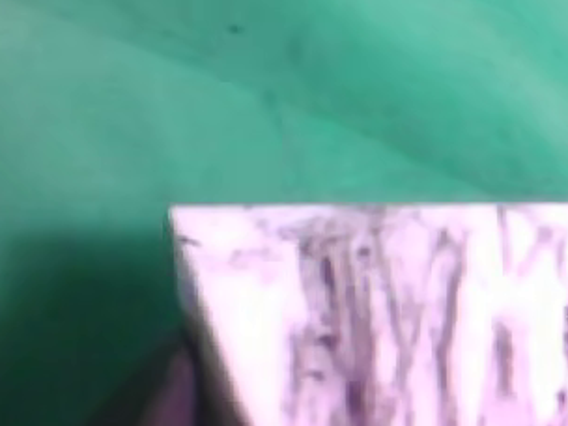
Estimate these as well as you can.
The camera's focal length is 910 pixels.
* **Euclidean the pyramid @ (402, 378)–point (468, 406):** 0.8 centimeters.
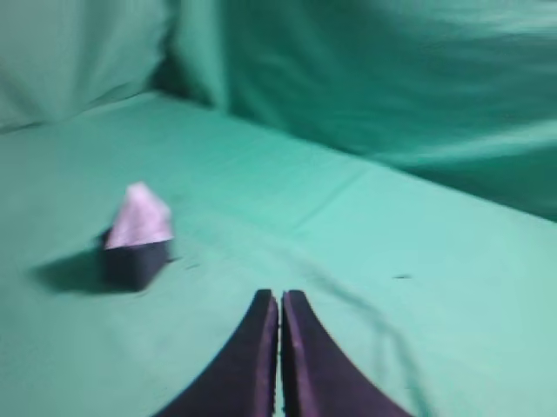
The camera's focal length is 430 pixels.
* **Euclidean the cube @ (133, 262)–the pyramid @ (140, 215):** 5.2 centimeters.
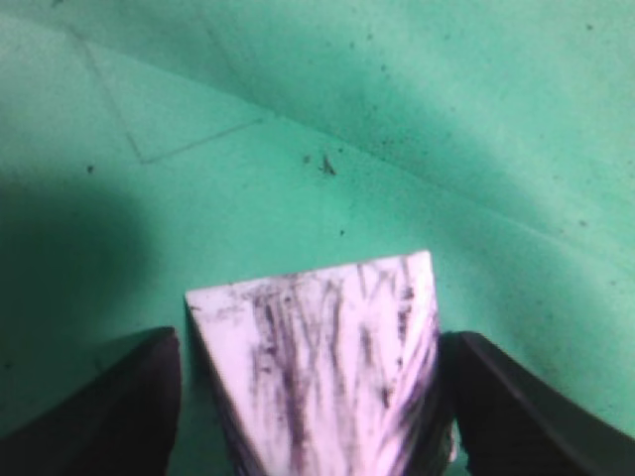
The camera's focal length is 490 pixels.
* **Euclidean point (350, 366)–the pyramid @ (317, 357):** 0.7 centimeters.
